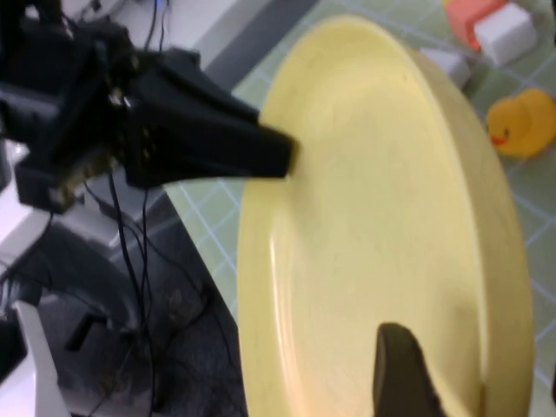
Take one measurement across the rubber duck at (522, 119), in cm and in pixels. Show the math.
Real size ≈ 4.4 cm
Edge pixels: (514, 97), (535, 154)
Apparent size = sqrt((535 - 514)^2 + (154 - 97)^2) = 61 px
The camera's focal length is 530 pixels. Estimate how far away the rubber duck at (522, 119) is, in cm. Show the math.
Distance from the camera = focal length * real size / apparent size = 530 * 4.4 / 61 = 38.2 cm
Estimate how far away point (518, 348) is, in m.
0.100
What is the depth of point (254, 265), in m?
0.267
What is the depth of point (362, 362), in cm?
19.2
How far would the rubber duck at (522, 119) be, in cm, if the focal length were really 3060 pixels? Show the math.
Distance from the camera = focal length * real size / apparent size = 3060 * 4.4 / 61 = 220.7 cm
